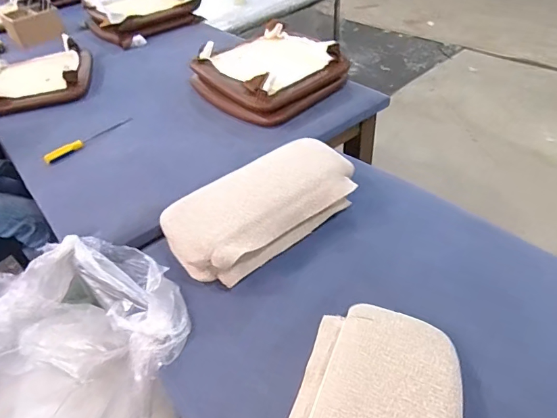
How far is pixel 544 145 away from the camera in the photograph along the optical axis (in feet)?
7.86

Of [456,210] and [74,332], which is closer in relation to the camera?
[456,210]

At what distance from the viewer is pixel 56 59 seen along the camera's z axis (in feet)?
5.56

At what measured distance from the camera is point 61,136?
1.34 meters

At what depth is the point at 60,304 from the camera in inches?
42.80

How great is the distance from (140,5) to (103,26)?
0.904 ft

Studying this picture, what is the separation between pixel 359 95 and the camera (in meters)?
1.36

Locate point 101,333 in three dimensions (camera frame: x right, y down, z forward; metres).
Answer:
(-0.476, 0.333, 1.088)

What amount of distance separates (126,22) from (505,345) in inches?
73.73

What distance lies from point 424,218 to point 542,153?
72.62 inches

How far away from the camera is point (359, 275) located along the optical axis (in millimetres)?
867

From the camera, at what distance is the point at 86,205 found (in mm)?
1239

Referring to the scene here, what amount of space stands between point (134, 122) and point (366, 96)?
2.576 feet

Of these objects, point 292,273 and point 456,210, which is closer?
point 292,273

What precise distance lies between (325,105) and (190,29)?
1067mm

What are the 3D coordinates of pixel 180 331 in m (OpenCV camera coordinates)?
(-0.193, 0.240, 0.794)

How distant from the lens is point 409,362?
65.5 cm

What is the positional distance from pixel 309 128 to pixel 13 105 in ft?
3.56

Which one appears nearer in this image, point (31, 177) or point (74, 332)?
point (74, 332)

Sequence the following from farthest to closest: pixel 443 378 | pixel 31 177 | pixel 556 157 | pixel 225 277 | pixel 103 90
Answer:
pixel 556 157 > pixel 103 90 > pixel 31 177 > pixel 225 277 > pixel 443 378

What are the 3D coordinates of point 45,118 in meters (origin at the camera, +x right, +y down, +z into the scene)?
(-0.818, -0.319, 1.424)

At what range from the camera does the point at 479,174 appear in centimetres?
248.4

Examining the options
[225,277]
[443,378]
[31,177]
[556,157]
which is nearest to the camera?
[443,378]
